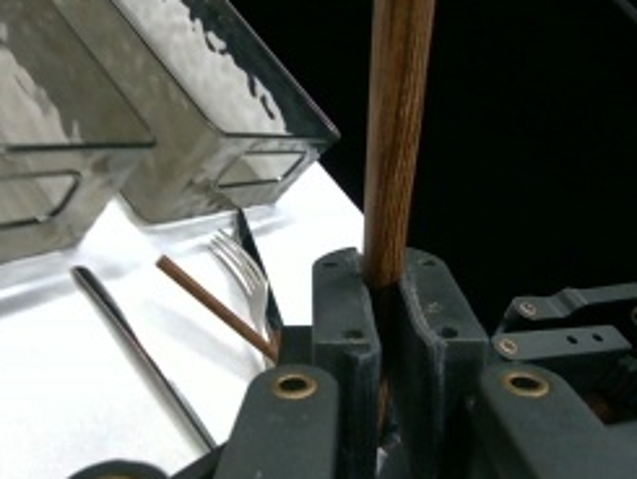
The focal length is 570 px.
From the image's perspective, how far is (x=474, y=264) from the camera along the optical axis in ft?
3.823

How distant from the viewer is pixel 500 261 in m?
1.139

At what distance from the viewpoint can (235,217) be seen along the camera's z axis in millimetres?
399

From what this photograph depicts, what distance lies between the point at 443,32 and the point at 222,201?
0.867m

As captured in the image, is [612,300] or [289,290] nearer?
[612,300]

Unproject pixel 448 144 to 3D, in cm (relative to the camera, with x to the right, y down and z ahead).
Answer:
(26.2, -19.0, 113.5)

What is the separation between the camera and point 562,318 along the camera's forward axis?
0.171 metres

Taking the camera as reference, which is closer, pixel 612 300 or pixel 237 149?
pixel 612 300

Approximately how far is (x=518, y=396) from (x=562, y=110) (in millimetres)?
1079

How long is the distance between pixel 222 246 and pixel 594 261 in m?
0.905

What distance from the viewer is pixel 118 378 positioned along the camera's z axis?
0.829 ft

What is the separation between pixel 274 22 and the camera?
3.883 feet

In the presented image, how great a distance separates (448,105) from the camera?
1.117 metres

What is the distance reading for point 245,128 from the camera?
45.6 centimetres

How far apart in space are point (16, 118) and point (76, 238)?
7.5 centimetres

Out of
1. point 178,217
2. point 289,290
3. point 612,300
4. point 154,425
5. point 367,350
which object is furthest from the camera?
point 289,290

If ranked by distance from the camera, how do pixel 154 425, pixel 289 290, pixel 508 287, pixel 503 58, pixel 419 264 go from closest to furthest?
1. pixel 419 264
2. pixel 154 425
3. pixel 289 290
4. pixel 503 58
5. pixel 508 287

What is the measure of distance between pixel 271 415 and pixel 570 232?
111.5 centimetres

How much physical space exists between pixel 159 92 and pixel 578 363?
0.243 metres

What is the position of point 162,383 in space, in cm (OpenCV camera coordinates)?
(-7.4, 6.9, 26.8)

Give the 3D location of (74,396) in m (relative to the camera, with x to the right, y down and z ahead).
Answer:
(-0.101, 0.066, 0.234)

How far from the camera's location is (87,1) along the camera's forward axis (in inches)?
12.45

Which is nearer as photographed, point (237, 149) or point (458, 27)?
point (237, 149)
